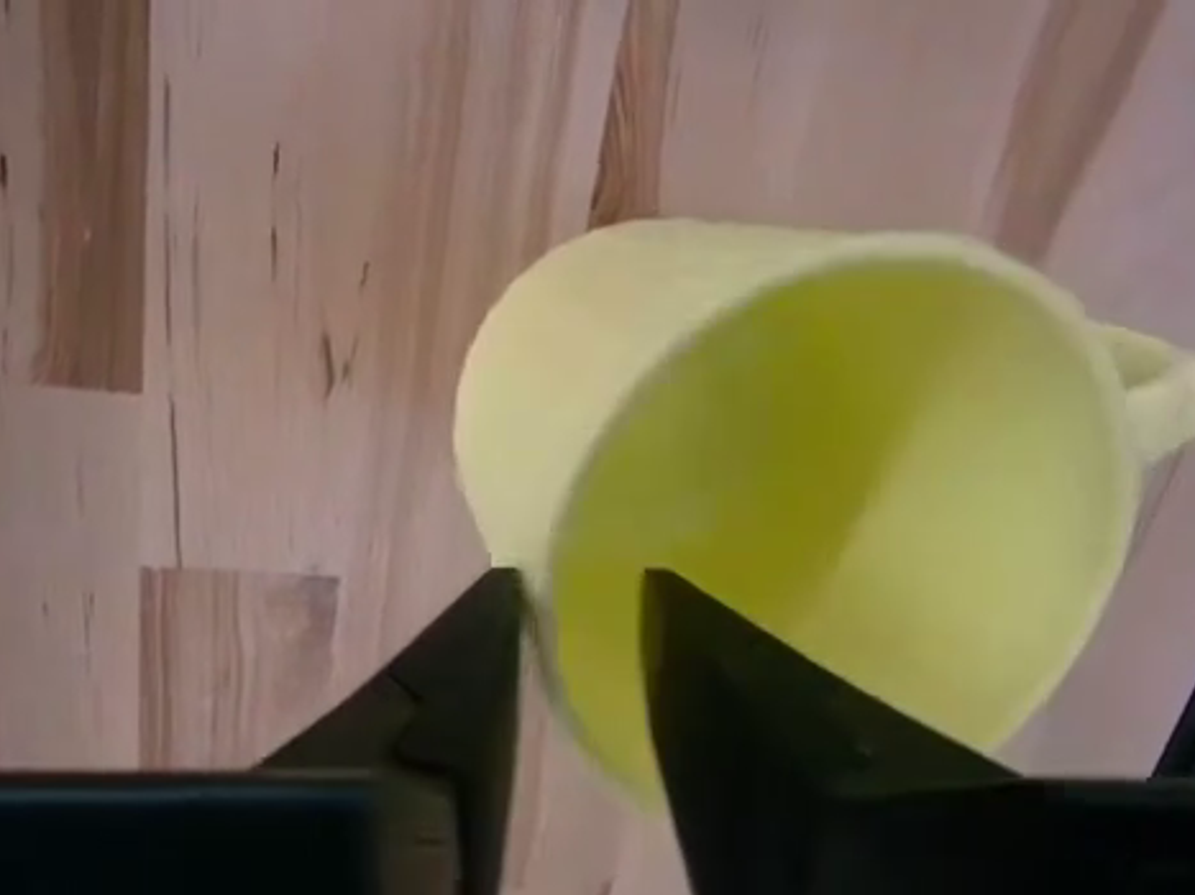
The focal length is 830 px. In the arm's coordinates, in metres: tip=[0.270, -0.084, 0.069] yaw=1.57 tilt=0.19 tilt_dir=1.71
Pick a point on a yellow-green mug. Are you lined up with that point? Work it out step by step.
Yellow-green mug: pixel (827, 420)
Spot straight below the gripper: (493, 432)
Error right in the picture ~ 0.060 m
Error up in the picture ~ 0.010 m
Picture right, in the arm's axes = (cos(yaw), sin(yaw)) = (cos(1.57), sin(1.57)) = (0.001, 1.000)
Picture up, in the arm's axes = (-sin(yaw), cos(yaw)) = (-1.000, 0.001)
Move = error right * picture right + error up * picture up = 0.060 * (0.001, 1.000) + 0.010 * (-1.000, 0.001) = (-0.010, 0.060) m
Target = tip + move = (0.270, -0.084) + (-0.010, 0.060) = (0.260, -0.024) m
Length of the move = sqrt((-0.010)**2 + 0.060**2) = 0.061 m
Lined up (within 0.02 m)? 0.061 >= 0.02, so no
